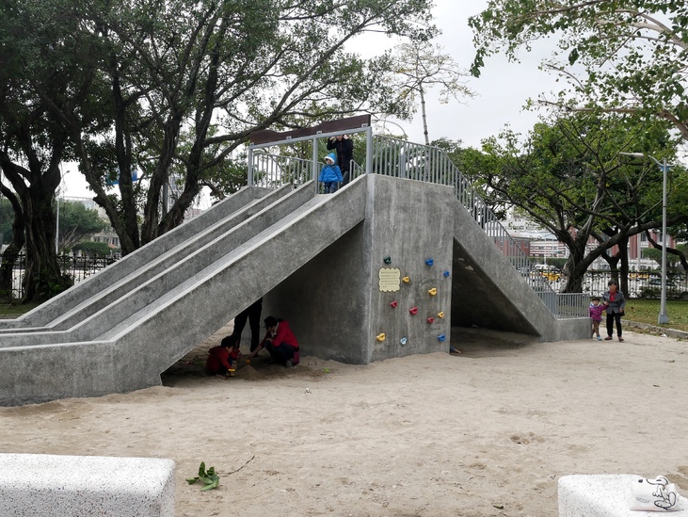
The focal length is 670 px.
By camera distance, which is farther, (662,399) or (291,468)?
(662,399)

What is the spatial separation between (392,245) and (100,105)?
12643 millimetres

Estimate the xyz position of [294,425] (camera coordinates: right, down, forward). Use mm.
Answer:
(-574, 1891, 7694)

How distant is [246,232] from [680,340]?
1402cm

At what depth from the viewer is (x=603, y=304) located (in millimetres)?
18571

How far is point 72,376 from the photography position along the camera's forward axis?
830 cm

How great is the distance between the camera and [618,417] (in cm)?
883

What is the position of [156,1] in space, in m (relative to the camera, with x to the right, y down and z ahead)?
(-4.70, -6.45, 16.36)

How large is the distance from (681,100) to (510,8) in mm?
3723

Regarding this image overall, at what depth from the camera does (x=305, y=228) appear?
10964mm

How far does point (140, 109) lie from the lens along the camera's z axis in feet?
72.4

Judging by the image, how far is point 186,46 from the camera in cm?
1757

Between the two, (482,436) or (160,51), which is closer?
(482,436)

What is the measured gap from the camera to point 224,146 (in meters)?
28.8

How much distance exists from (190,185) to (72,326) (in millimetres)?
10137

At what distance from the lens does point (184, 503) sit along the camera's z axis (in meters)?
5.01

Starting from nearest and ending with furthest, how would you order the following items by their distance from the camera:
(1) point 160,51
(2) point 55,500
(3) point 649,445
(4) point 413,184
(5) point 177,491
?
1. (2) point 55,500
2. (5) point 177,491
3. (3) point 649,445
4. (4) point 413,184
5. (1) point 160,51

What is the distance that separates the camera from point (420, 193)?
13.0 m

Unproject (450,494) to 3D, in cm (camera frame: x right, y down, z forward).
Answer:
(85, 190, 557)

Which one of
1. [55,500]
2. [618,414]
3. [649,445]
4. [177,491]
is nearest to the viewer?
[55,500]

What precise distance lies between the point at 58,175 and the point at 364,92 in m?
10.8

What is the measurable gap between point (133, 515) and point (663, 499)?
8.87ft

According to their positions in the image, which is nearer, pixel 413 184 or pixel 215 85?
pixel 413 184
